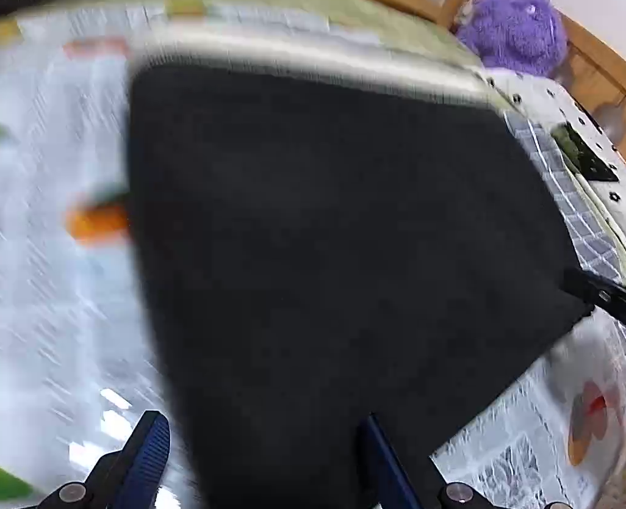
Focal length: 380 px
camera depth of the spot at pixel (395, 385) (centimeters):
14.6
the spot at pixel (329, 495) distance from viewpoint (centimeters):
11.6
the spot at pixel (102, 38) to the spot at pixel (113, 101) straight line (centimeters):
15.4
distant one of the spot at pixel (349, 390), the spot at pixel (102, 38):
spot at pixel (102, 38)
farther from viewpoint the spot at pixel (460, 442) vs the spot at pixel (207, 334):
spot at pixel (460, 442)
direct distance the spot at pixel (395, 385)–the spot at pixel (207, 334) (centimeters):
7.9
